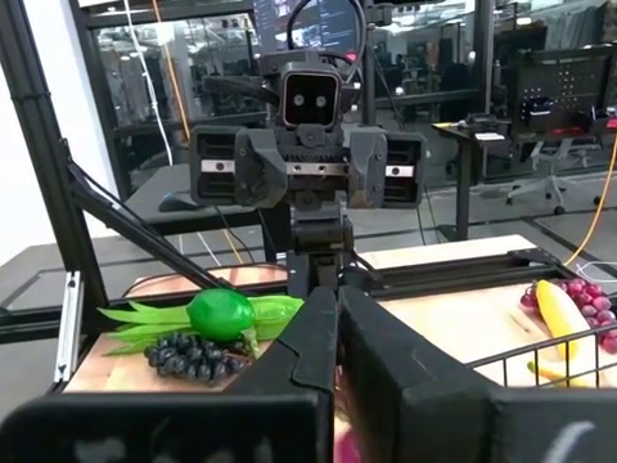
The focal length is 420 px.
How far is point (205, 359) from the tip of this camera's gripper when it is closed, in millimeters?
436

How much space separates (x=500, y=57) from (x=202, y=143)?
144.58 inches

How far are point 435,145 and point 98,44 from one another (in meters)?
2.838

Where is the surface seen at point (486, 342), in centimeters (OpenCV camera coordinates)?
(22.6, 14.2, 53.4)

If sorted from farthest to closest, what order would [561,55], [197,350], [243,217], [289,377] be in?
[561,55]
[243,217]
[197,350]
[289,377]

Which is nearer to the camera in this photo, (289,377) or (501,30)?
(289,377)

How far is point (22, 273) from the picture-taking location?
9.524ft

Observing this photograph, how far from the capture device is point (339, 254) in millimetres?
647

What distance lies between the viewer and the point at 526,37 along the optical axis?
330.5 centimetres

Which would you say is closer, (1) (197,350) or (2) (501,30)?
(1) (197,350)

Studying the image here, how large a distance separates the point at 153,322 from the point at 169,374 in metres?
0.090

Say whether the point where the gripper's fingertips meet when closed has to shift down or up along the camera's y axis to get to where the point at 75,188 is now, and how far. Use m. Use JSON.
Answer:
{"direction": "up", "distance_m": 0.077}

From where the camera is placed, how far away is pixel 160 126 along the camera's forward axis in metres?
3.435

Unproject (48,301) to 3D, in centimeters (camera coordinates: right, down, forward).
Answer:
(-158.2, 42.6, 248.5)

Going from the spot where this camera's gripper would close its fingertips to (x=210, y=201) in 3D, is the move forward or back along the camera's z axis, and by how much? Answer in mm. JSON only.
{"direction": "forward", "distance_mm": 227}

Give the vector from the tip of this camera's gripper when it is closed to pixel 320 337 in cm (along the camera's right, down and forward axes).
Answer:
(-0.6, 0.0, -3.5)

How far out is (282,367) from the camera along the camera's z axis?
6.4cm

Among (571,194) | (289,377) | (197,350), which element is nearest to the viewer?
(289,377)

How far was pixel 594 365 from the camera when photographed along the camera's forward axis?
45.9cm

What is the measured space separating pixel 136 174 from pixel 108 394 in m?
3.887

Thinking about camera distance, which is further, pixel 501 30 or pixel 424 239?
pixel 501 30

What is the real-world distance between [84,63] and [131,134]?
623 millimetres

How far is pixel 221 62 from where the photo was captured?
337.3cm

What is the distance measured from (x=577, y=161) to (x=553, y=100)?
1575 mm

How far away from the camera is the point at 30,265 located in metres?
3.014

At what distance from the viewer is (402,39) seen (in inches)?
131.59

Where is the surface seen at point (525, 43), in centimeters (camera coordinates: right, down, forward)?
(171.5, -149.4, 331.7)
